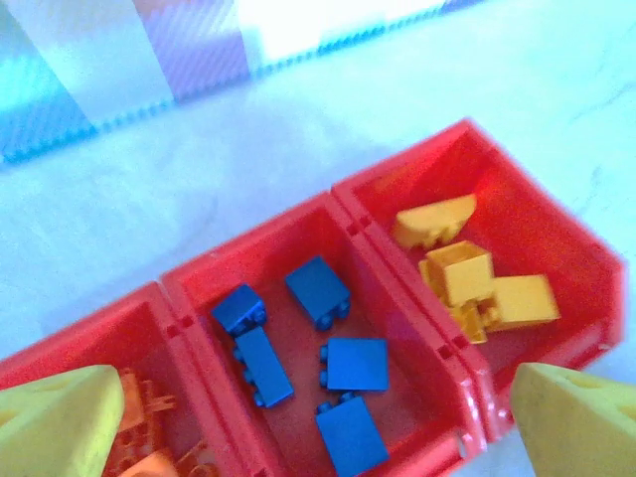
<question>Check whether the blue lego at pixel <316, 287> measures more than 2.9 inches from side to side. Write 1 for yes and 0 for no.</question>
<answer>0</answer>
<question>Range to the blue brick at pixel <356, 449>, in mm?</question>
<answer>About 227 millimetres</answer>
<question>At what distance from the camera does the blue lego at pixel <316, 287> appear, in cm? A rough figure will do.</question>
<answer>About 27 centimetres</answer>
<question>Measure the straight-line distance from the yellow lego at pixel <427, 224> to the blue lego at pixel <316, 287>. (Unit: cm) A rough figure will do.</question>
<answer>About 10 centimetres</answer>
